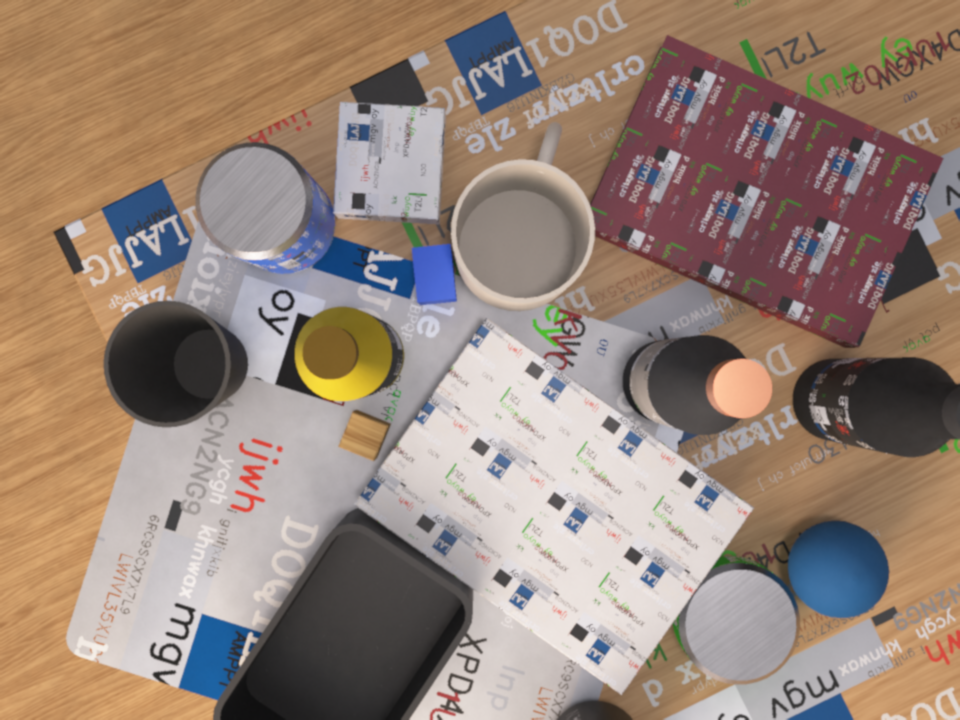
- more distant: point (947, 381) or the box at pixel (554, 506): box at pixel (554, 506)
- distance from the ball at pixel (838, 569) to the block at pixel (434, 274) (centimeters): 34
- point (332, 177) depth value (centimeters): 77
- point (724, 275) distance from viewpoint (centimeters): 74
